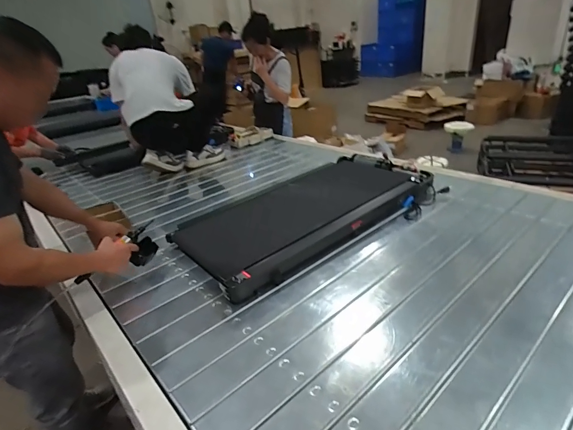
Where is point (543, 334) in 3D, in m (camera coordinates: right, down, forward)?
(0.601, 0.279, 0.818)

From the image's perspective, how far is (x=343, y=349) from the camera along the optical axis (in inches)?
33.16

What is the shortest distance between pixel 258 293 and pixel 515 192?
1.221m

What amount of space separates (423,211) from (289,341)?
2.784 ft

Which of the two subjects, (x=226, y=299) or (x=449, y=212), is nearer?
(x=226, y=299)

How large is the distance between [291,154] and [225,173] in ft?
1.584

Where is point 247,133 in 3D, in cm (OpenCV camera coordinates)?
(-31.3, -64.8, 287.9)

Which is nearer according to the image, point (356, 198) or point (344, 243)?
point (344, 243)

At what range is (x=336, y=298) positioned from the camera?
3.393 ft

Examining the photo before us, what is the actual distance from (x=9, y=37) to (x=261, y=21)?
210.8cm

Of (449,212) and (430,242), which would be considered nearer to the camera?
(430,242)

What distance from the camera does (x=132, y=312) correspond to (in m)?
1.069

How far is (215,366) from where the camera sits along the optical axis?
2.717 feet

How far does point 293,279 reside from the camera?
1117 mm

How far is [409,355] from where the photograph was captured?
802 mm

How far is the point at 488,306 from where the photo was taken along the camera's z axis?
91.2 centimetres

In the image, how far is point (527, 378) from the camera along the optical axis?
2.344 feet

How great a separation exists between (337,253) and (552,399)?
67.4cm

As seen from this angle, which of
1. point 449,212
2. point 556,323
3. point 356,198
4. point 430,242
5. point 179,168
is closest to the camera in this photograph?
point 556,323

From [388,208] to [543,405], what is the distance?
82.9 centimetres

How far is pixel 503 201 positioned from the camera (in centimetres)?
144.8

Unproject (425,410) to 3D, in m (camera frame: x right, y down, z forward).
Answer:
(0.268, 0.377, 0.676)

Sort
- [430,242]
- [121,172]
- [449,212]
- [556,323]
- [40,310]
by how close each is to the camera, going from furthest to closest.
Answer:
[121,172]
[449,212]
[430,242]
[40,310]
[556,323]
